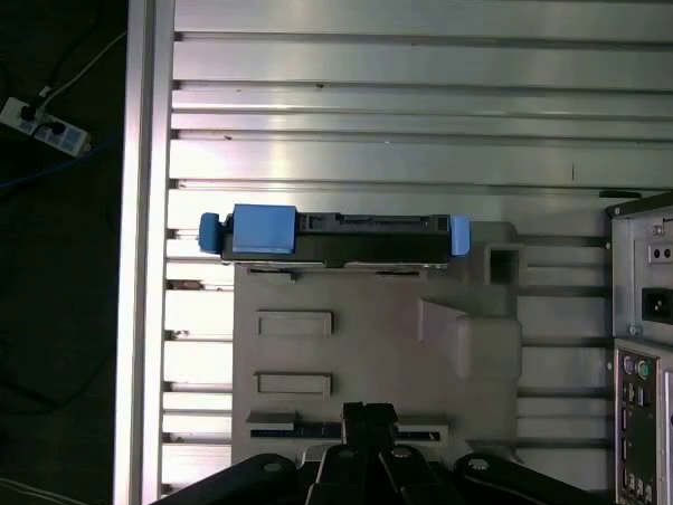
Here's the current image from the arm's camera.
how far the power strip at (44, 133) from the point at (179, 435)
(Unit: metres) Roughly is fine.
1.12 meters

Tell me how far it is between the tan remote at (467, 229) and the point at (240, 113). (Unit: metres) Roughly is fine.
not in this picture

